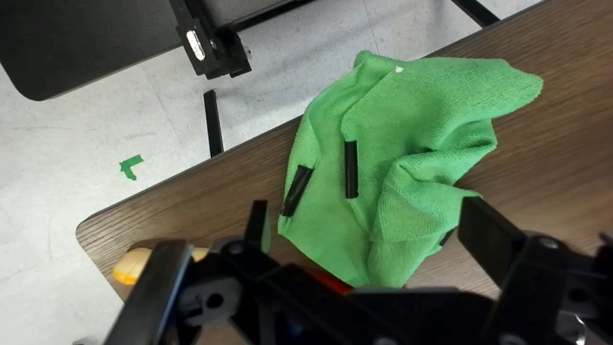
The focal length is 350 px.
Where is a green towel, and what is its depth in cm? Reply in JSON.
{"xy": [415, 108], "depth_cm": 26.2}
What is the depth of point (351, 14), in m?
0.915
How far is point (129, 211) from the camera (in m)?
0.323
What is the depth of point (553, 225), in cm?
32.7
